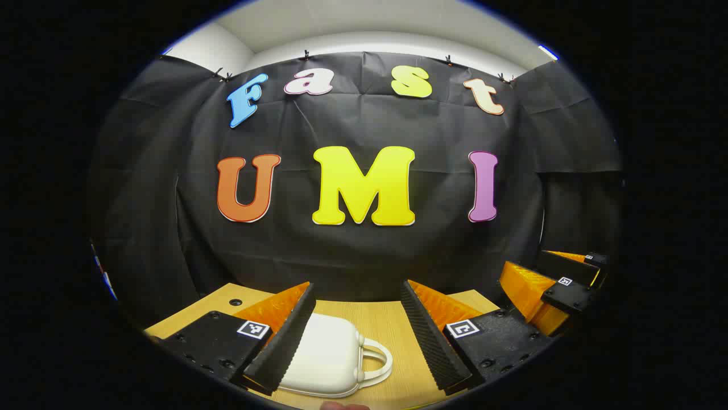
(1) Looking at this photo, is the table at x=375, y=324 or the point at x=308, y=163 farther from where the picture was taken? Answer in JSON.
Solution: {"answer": "point at x=308, y=163"}
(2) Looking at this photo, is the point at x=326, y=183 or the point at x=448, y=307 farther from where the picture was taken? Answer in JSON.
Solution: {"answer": "point at x=326, y=183"}
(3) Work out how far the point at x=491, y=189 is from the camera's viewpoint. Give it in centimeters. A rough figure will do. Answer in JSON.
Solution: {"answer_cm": 60}
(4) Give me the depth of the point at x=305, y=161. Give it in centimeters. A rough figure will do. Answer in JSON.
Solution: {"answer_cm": 58}
